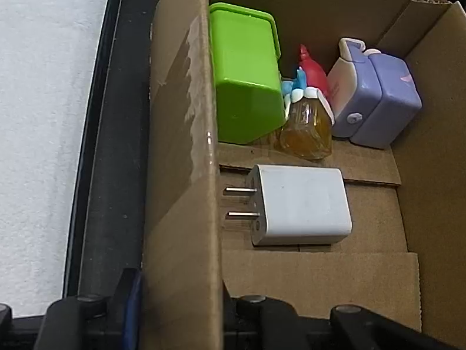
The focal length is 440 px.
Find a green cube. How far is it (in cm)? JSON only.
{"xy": [245, 46], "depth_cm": 19.5}
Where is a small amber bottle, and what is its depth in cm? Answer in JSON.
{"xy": [304, 136], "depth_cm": 21.6}
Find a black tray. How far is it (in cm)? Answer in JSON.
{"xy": [105, 237], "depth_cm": 20.1}
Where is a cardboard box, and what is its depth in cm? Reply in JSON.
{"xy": [448, 248], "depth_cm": 19.5}
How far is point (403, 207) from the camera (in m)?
0.234
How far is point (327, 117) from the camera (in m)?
0.220
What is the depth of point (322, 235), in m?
0.199
